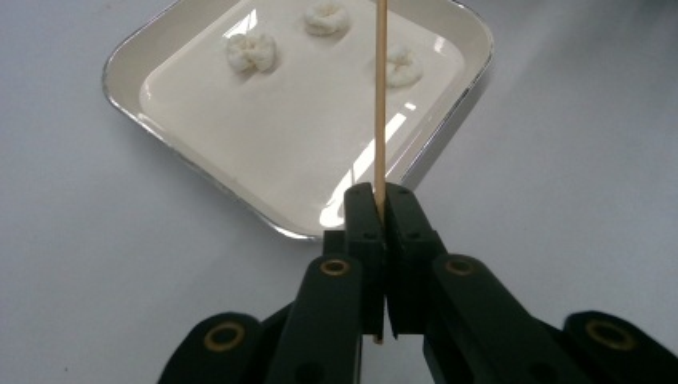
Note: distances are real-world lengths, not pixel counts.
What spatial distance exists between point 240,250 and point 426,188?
3.40 inches

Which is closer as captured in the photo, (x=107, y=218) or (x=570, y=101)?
(x=107, y=218)

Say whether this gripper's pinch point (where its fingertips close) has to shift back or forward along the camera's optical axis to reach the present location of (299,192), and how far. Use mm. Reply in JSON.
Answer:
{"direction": "forward", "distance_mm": 42}

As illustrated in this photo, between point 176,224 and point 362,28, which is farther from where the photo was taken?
point 362,28

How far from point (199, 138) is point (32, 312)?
0.096m

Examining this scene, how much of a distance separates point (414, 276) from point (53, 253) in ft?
0.508

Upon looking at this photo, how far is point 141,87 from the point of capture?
177 millimetres

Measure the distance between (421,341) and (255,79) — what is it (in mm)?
147

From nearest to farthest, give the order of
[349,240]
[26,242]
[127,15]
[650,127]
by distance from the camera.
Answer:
[349,240] → [26,242] → [650,127] → [127,15]

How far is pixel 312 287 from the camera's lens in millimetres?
65

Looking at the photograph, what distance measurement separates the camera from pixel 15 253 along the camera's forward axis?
14.6cm

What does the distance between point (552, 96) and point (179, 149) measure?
18.8 cm

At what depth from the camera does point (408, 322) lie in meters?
0.076

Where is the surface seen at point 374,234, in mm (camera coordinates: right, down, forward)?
(8, 10, 79)

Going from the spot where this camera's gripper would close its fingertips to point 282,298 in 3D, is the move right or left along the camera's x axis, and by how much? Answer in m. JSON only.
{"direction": "left", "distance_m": 0.032}

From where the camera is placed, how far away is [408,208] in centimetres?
8.7

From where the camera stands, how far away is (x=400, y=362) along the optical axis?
130 mm

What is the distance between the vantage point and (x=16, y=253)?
14.6 cm

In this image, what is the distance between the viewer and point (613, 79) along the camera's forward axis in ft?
0.604

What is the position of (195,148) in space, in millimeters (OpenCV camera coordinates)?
(-68, -21, 164)

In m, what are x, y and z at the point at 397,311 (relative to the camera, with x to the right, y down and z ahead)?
(0.013, 0.027, 0.077)

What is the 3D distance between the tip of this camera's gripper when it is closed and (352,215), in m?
0.028

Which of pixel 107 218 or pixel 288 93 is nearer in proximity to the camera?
pixel 107 218

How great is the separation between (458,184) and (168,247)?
0.131 meters

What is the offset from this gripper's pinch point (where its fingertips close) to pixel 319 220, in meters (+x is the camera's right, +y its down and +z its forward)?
(-0.018, 0.005, 0.037)

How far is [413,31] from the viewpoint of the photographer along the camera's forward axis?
195mm

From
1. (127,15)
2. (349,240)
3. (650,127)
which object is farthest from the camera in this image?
(127,15)
